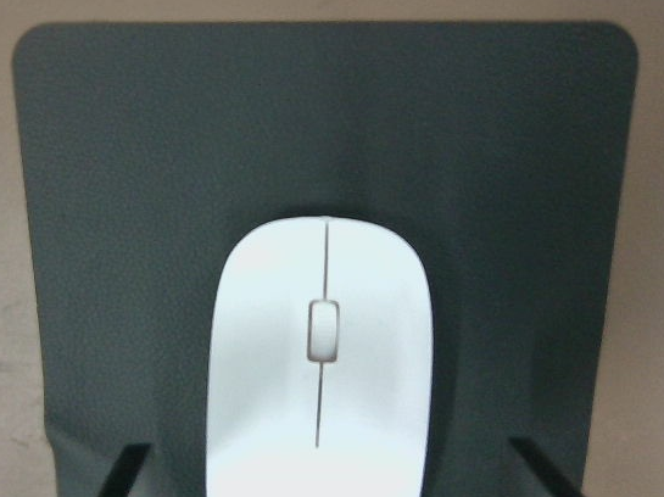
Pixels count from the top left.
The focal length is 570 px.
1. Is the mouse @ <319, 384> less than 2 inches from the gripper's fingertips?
Yes.
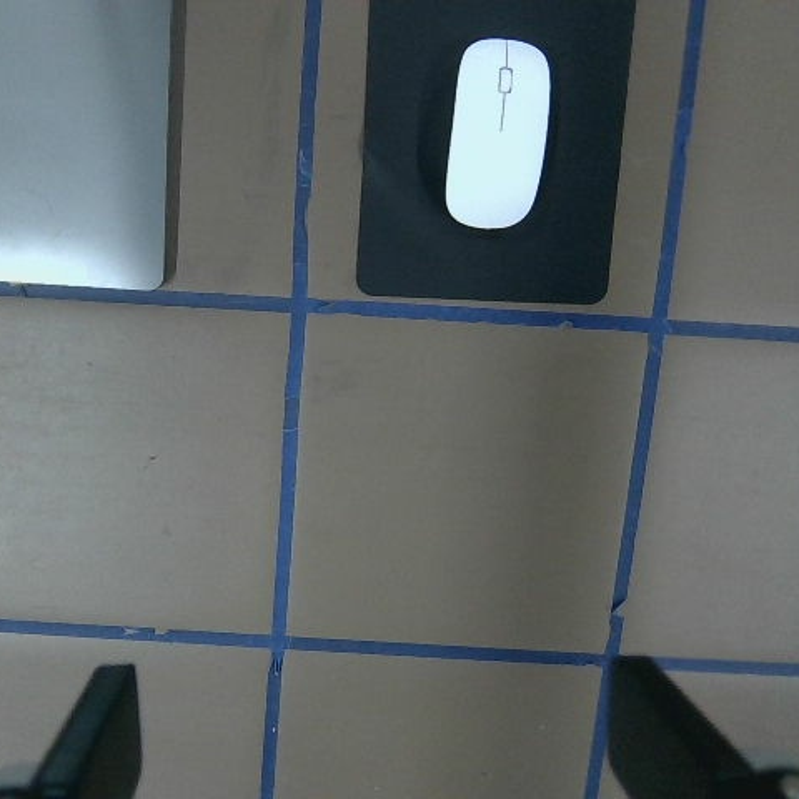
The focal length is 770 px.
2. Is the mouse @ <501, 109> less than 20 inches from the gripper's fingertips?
Yes.
